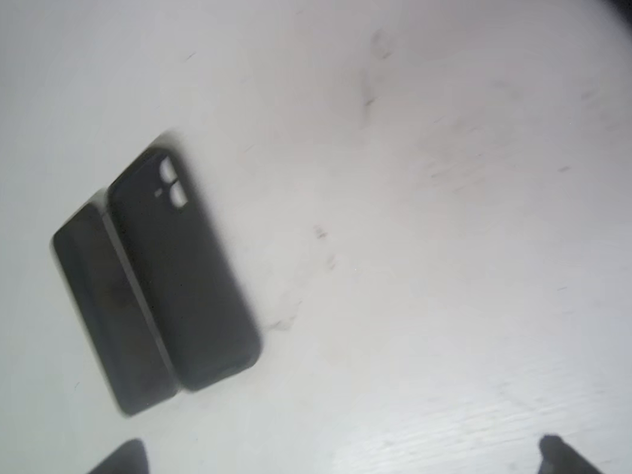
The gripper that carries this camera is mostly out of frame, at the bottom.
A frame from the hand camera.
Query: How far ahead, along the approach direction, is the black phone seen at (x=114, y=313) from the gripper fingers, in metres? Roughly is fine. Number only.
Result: 0.18
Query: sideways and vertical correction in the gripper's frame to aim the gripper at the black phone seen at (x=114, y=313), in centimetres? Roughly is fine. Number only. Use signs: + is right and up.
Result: [-17, -10]
